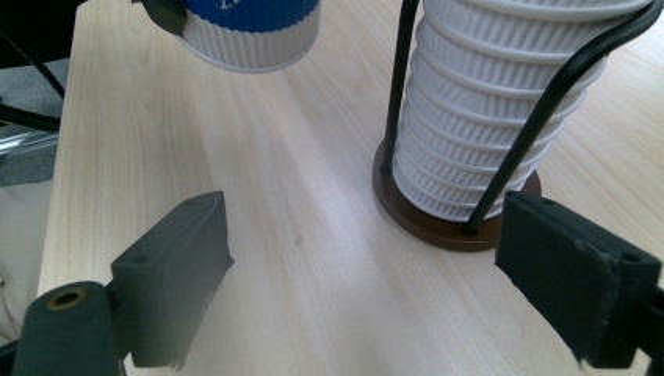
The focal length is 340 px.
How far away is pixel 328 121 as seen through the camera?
0.27 m

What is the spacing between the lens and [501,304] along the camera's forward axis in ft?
0.60

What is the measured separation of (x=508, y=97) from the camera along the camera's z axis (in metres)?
0.13

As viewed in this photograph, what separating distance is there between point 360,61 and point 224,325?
25.1 centimetres

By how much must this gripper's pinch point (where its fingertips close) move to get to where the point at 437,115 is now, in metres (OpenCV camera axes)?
(0.040, -0.042, 0.043)

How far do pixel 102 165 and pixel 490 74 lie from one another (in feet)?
0.85

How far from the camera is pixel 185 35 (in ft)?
0.46

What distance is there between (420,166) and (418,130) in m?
0.02

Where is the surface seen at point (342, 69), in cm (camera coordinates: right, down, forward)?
(1.1, -10.9, 31.1)

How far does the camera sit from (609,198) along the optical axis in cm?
22.4

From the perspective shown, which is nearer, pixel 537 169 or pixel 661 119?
pixel 537 169

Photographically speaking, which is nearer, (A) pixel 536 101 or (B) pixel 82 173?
(A) pixel 536 101

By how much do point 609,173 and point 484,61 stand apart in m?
0.18

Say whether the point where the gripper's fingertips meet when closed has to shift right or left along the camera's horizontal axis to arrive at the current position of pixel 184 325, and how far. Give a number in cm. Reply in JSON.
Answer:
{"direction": "left", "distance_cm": 3.9}

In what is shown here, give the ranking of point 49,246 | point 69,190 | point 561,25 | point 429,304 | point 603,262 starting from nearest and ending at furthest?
point 603,262 < point 561,25 < point 429,304 < point 49,246 < point 69,190

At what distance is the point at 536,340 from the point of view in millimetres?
171

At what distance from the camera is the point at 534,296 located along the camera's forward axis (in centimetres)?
8.4

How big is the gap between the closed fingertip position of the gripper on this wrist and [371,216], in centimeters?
10.6

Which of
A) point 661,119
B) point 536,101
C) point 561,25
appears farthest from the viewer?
point 661,119

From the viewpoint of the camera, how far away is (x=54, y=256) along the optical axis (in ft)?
0.67

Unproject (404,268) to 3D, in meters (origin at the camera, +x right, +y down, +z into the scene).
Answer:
(0.043, 0.046, 0.196)

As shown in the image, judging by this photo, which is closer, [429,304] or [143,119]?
[429,304]

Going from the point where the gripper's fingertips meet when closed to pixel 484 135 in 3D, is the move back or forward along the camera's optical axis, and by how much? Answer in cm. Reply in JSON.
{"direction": "forward", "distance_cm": 3.5}

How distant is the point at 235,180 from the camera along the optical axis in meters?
0.24

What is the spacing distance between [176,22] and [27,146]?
1401 mm

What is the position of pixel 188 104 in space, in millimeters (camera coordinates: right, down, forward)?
(-121, -72, 287)
